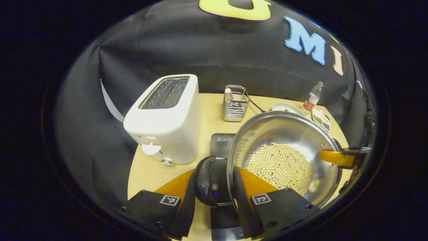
* **depth excess of the surface at (148, 65) over the pot located at (284, 157) (cm):** 15
* **line length the surface at (255, 191) to the pot located at (284, 157) (cm):** 18
* **additional distance the surface at (177, 87) beyond the surface at (255, 191) (cm):** 14
* **viewer distance to the cooktop located at (222, 140) (cm):** 26
